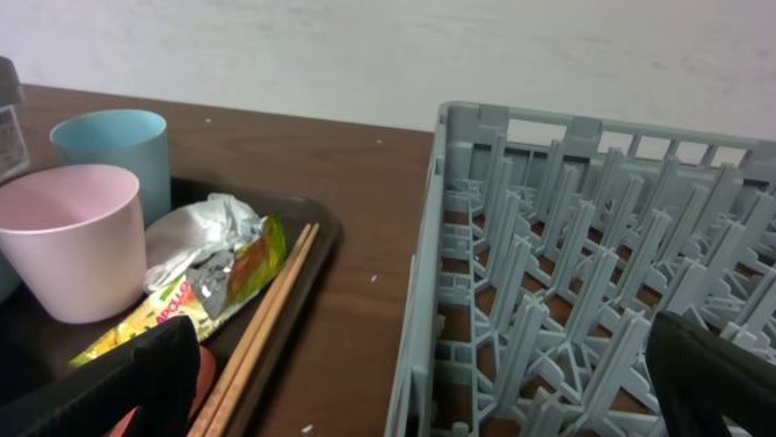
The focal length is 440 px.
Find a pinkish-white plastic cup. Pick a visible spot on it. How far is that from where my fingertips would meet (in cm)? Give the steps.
Where the fingertips would meet: at (423, 352), depth ~ 9.5 cm
Pinkish-white plastic cup: at (68, 211), depth ~ 28.3 cm
Ahead = object depth - fingertip depth = 28.3 - 9.5 = 18.8 cm
Right of the fingertips ~ -23.1 cm
Down from the fingertips ~ -2.2 cm
Straight-line distance = sqrt(ahead**2 + right**2 + down**2) = sqrt(18.8**2 + (-23.1)**2 + (-2.2)**2) = 29.9 cm
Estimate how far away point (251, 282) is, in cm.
30.4
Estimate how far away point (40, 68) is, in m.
0.603
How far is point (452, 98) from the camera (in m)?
0.591
